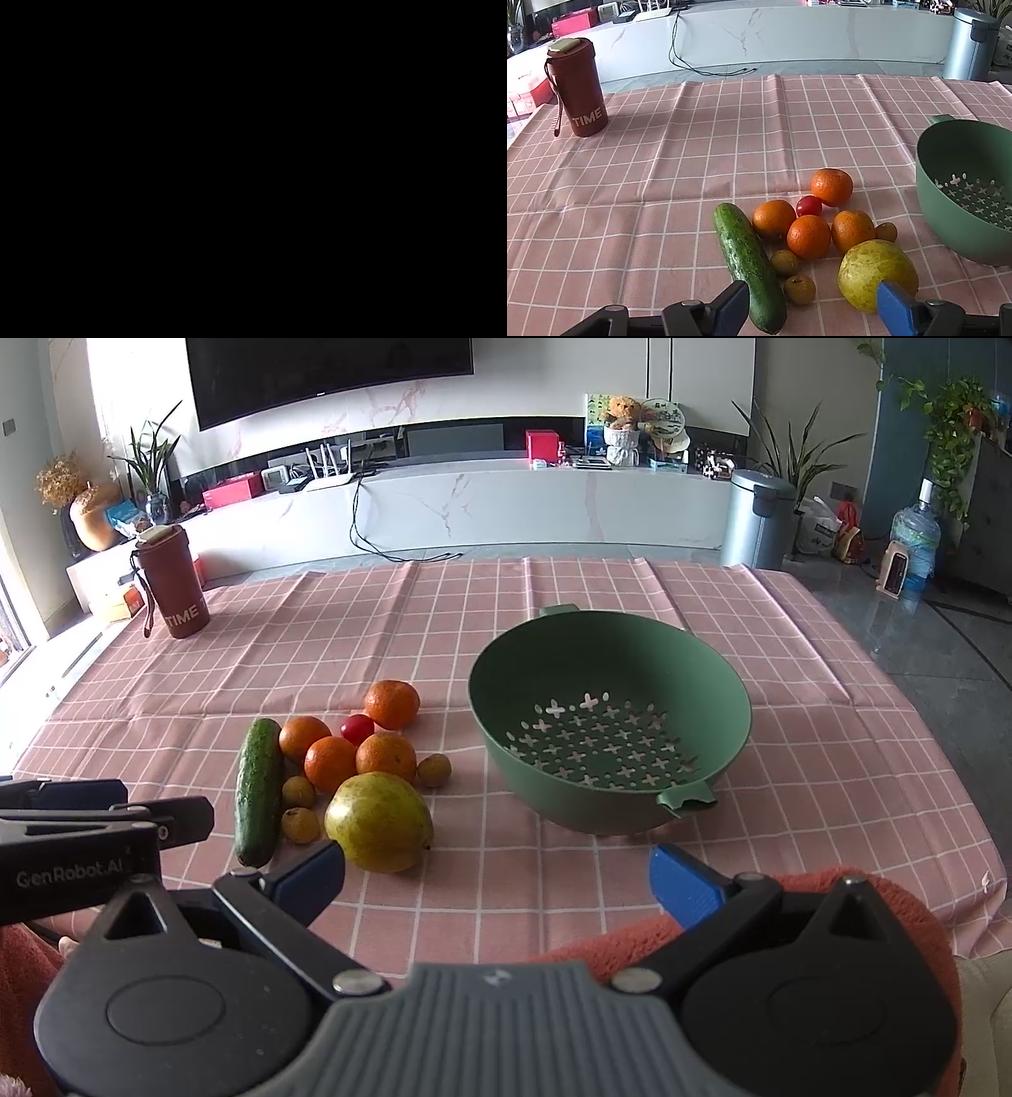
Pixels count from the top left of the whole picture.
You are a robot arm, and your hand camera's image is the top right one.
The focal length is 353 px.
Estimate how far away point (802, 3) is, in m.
1.603
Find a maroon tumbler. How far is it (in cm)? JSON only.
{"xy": [578, 88], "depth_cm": 43.8}
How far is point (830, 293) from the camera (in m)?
0.317
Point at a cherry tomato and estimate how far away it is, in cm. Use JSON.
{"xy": [809, 205], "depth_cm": 36.9}
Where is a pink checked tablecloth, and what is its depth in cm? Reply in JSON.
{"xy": [622, 219], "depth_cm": 36.8}
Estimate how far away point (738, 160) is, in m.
0.456
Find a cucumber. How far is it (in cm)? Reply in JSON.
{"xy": [748, 264], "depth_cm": 29.3}
